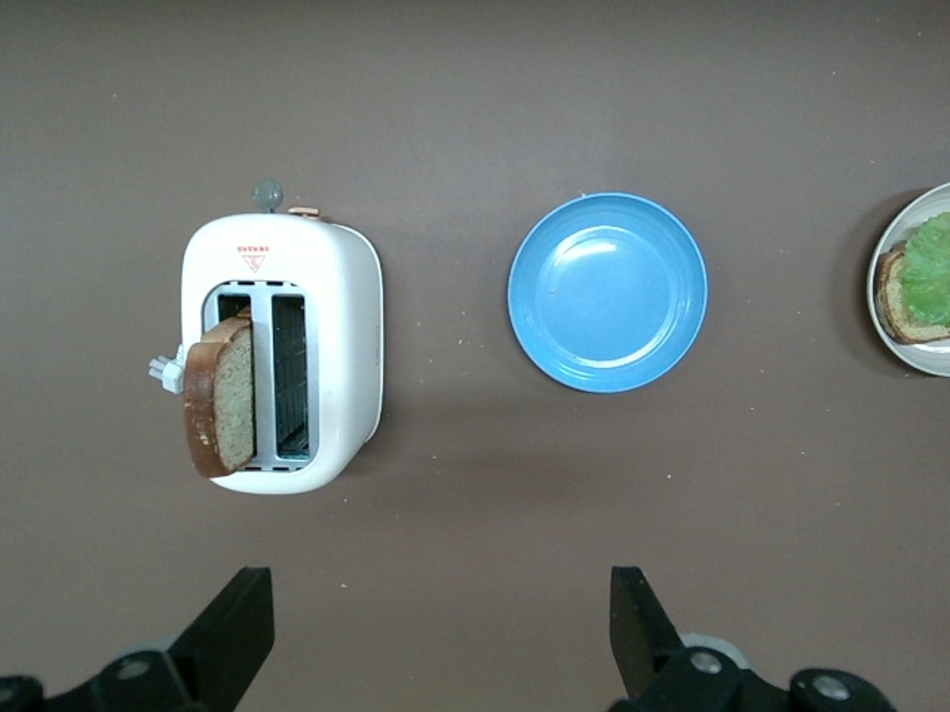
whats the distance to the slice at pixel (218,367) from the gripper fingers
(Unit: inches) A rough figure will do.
11
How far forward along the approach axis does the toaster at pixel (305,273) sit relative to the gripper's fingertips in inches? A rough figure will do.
11
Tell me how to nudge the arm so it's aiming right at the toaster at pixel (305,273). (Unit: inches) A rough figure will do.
5 left, 4 up
